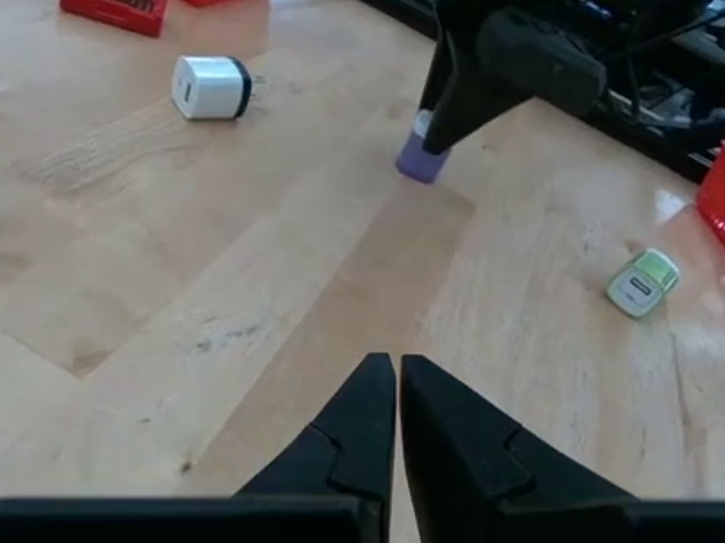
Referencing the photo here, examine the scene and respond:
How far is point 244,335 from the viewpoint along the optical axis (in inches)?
8.82

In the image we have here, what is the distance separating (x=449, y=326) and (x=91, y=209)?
17.0 centimetres

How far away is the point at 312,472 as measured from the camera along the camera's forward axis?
63mm

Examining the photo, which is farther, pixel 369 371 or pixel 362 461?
pixel 369 371

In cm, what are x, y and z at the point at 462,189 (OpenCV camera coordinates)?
(6.6, -5.4, 38.5)

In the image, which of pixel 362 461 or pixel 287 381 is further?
pixel 287 381

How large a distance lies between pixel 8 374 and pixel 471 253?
0.236m

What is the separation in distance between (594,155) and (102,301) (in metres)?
0.457

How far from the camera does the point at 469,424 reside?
7.6 centimetres

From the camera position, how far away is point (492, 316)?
296mm

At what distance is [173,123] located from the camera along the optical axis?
311mm

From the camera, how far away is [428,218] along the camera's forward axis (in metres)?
0.341

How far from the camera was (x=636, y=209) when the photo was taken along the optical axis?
18.84 inches

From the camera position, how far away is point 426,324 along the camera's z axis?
0.893 ft

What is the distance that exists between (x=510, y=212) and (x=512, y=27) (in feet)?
0.519

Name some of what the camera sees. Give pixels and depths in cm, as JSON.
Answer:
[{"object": "white charger", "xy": [209, 84], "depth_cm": 30.7}]

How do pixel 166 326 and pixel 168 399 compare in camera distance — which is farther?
pixel 166 326

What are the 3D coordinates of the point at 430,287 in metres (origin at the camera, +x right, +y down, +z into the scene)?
(0.034, 0.008, 0.294)
